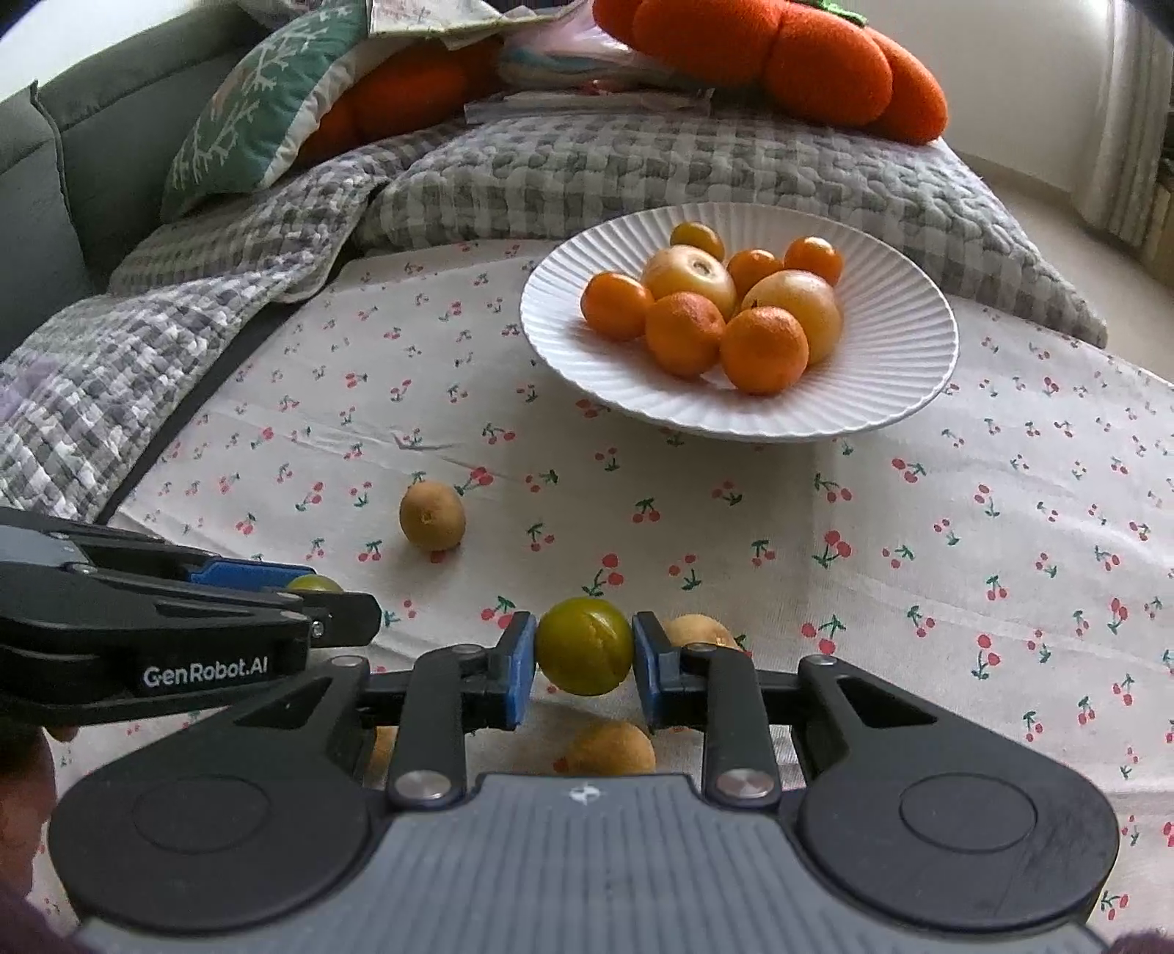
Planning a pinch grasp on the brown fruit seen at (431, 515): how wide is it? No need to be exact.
about 0.03 m

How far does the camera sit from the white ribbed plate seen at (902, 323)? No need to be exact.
about 0.23 m

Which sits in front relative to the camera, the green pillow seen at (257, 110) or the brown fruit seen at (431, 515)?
the brown fruit

